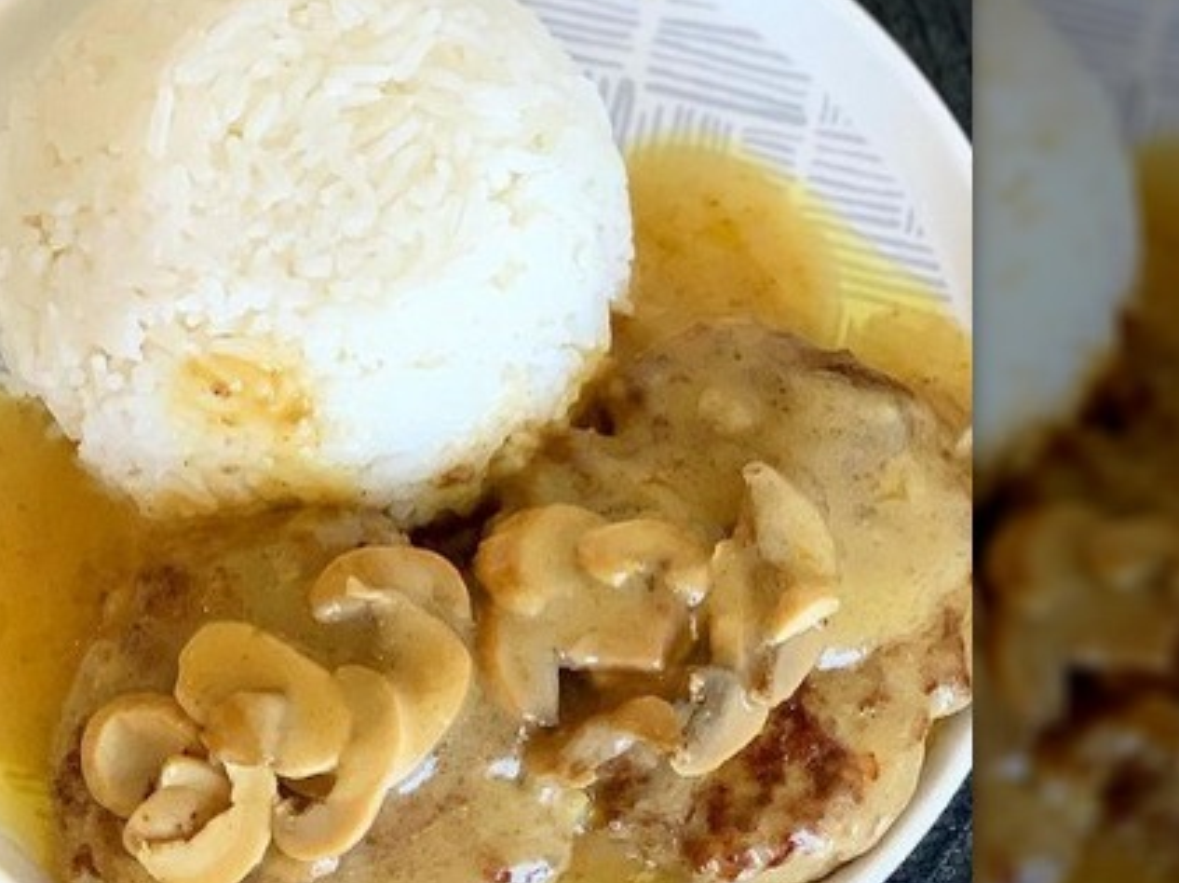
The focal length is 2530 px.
Q: Distance of the mushroom slice at (772, 582) from the lens? (Unit: inches) A rough figure will do.
A: Depth: 16 inches.
Q: Estimate how far the mound of white rice at (303, 224) lies from the mushroom slice at (772, 582) in the physical scene. (Unit: inches) A rough figure will do.
A: approx 4 inches
Q: What depth would a depth sensor at the camera report for the point at (596, 602)? (Unit: inches) A rough figure will do.
A: Approximately 16 inches.
Q: I'd like to know the distance between the point at (727, 878) and the point at (372, 339). (Unit: inches) A rough figure will do.
A: I get 4 inches.
